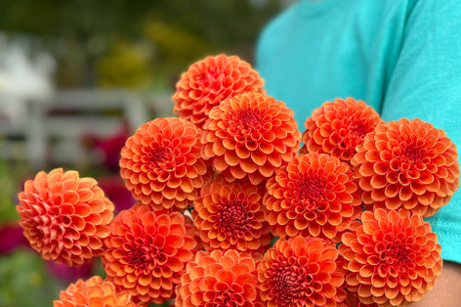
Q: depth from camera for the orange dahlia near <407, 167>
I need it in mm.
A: 518 mm
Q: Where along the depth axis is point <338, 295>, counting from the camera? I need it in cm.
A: 52.9 cm
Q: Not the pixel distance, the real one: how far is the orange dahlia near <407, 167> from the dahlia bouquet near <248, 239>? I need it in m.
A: 0.111 m
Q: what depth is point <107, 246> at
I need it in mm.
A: 561 mm
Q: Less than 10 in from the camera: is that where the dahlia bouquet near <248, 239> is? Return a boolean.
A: false
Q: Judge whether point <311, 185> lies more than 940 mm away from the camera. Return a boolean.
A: false
